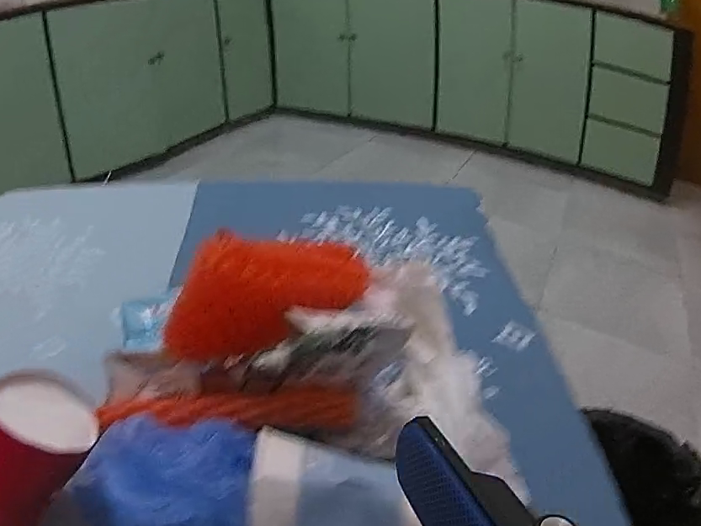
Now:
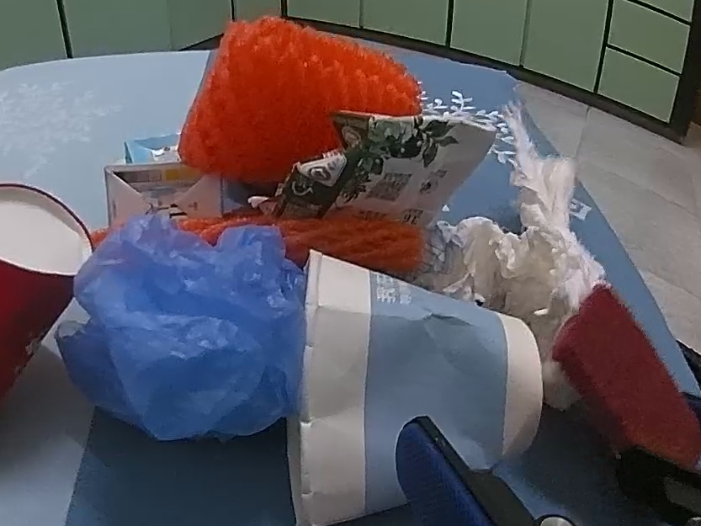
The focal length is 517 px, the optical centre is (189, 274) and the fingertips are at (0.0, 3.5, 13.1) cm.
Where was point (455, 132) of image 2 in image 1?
[376, 333]
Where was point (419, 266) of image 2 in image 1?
[354, 424]
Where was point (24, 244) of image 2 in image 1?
[47, 428]
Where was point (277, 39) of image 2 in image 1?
[237, 261]
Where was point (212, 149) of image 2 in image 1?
[187, 347]
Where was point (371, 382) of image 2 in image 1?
out of view
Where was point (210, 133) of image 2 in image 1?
[186, 335]
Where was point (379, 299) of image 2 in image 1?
[308, 468]
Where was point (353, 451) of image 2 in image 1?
out of view
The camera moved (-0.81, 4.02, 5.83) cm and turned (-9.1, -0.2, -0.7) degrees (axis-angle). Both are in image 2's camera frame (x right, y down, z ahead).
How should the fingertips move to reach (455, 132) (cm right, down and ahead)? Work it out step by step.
Same point in image 1: (376, 333)
Lens distortion: too large to triangulate
Estimated depth ≈ 15.6 cm
Right of the camera ≈ 9.2 cm
Down from the camera ≈ -4.9 cm
Offset = (right, down, depth) - fingertips = (9.2, -4.9, 15.6) - (0.0, 3.5, 13.1) = (9.2, -8.4, 2.5) cm
Between the fingers? no
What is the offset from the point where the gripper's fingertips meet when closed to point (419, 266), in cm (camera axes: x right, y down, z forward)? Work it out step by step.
Same point in image 1: (354, 424)
Lens distortion: too large to triangulate
Estimated depth ≈ 19.9 cm
Right of the camera ≈ 9.5 cm
Down from the camera ≈ -0.3 cm
Offset = (right, down, depth) - fingertips = (9.5, -0.3, 19.9) - (0.0, 3.5, 13.1) = (9.5, -3.8, 6.8) cm
Between the fingers? no
